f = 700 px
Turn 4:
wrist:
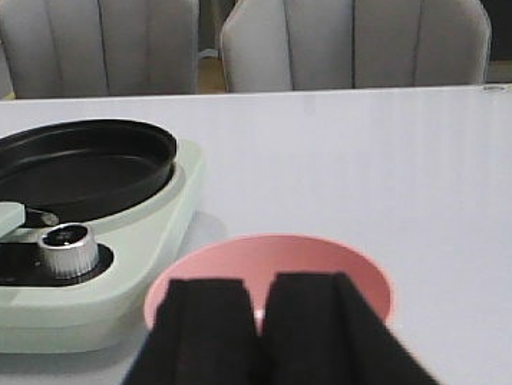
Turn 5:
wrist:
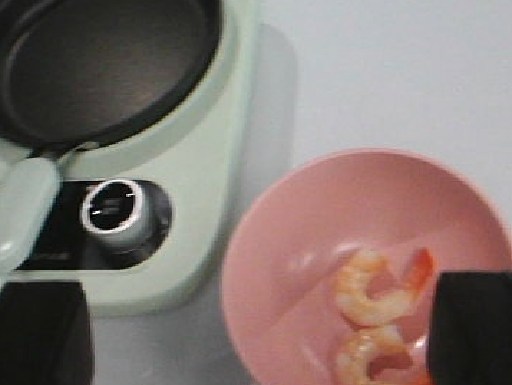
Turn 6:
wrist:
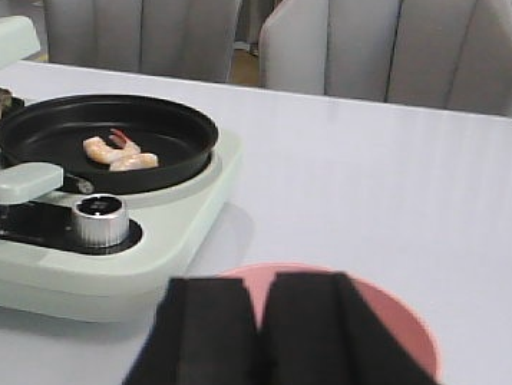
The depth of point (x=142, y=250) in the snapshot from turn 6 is 0.41 meters.
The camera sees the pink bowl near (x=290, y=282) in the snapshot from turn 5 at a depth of 0.37 meters.
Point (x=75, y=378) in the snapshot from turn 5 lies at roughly 0.10 meters from the camera.
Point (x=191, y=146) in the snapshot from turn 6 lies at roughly 0.56 meters from the camera.
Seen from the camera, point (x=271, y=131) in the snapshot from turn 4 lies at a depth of 0.78 meters.
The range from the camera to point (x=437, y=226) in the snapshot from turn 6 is 0.60 meters.
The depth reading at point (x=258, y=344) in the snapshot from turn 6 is 0.10 meters.
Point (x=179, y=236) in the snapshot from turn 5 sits 0.35 meters from the camera.
